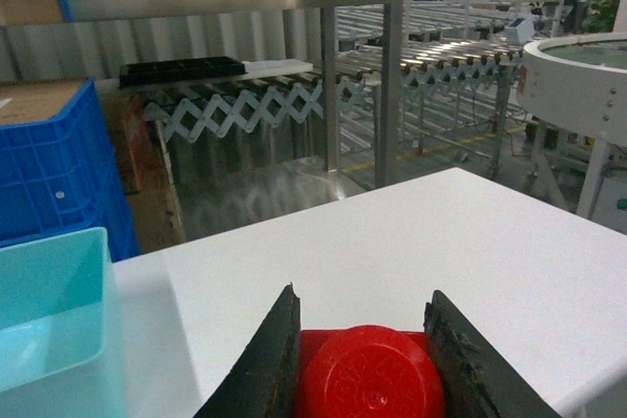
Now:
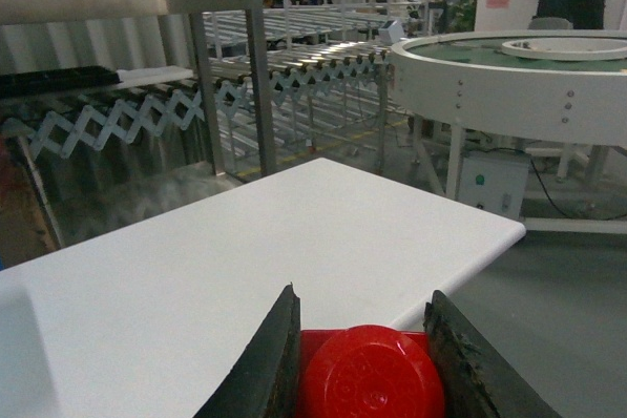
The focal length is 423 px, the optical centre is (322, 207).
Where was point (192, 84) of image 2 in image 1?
[312, 78]
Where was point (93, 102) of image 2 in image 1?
[220, 91]
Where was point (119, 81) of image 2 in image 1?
[244, 72]
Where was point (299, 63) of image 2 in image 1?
[419, 61]
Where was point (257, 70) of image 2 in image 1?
[390, 69]
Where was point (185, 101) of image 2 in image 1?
[304, 95]
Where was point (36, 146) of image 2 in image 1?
[169, 130]
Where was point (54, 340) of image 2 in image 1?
[196, 336]
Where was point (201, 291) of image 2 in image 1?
[339, 305]
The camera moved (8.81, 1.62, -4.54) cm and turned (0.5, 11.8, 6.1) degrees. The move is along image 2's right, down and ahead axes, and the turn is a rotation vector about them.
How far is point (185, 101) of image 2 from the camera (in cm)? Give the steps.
Match in image 1: (304, 95)
Lens distortion: small
Without the rotation = (304, 95) rotated by (-0.5, -11.8, -6.1) degrees = (203, 103)
Shift in x = 203 − 185 = 18 px
Pixels from centre = 203 − 322 = -119 px
Depth = (focal length × move right − pixels from centre × move ahead) / shift = (423 × 8.81 − (-119) × (-4.54)) / 18 = (3726.63 − 540.26) / 18 = 3186.37 / 18 = 177.0 cm
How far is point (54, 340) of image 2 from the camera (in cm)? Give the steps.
Match in image 1: (196, 336)
Lens distortion: small
Without the rotation = (196, 336) rotated by (-0.5, -11.8, -6.1) degrees = (110, 370)
Shift in x = 110 − 54 = 56 px
Pixels from centre = 110 − 322 = -212 px
Depth = (focal length × move right − pixels from centre × move ahead) / shift = (423 × 8.81 − (-212) × (-4.54)) / 56 = (3726.63 − 962.48) / 56 = 2764.15 / 56 = 49.4 cm
